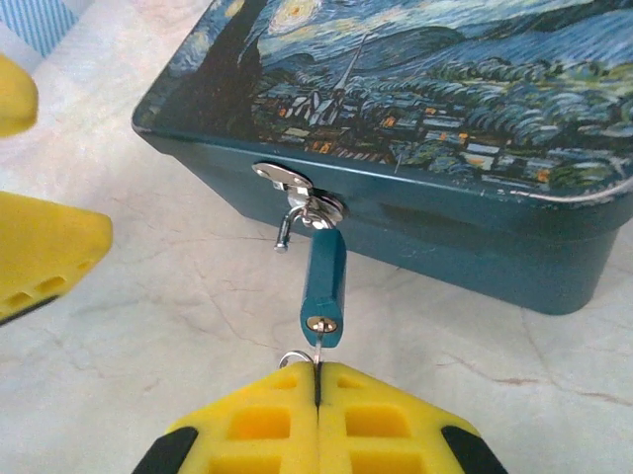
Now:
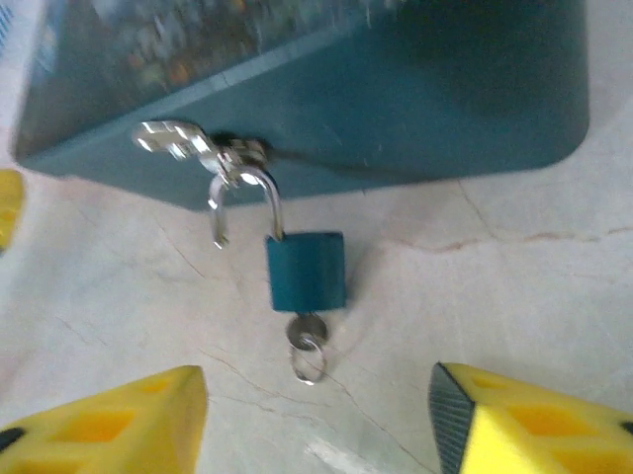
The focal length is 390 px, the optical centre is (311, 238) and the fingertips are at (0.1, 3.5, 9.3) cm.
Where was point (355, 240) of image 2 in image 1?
[413, 346]
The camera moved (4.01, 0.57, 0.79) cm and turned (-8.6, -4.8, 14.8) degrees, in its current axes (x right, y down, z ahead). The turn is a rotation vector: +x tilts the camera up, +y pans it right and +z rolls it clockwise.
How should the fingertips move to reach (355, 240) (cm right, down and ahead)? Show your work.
In image 1: (413, 346)
Lens distortion: small
With the camera's turn undone = (413, 346) rotated by (8.6, 4.8, -14.8) degrees = (463, 254)
Disparity in x = 463 − 355 = 108 px
Pixels from centre = 463 − 311 = 152 px
Depth = (focal length × move right − pixels from centre × move ahead) ÷ disparity = (390 × 4.01 − 152 × 0.79) ÷ 108 = (1563.9 − 120.08) ÷ 108 = 1443.82 ÷ 108 = 13.4 cm
Right of the camera = (x − centre x) × depth ÷ focal length = (355 − 311) × 13.4 ÷ 390 = 1.5 cm
Down from the camera = (y − centre y) × depth ÷ focal length = (240 − 238) × 13.4 ÷ 390 = 0.1 cm
Offset = (right, down, depth) − fingertips = (1.5, 0.1, 13.4) − (0.1, 3.5, 9.3) = (1.4, -3.4, 4.1) cm
If I closed now, would that point be between the fingertips? no
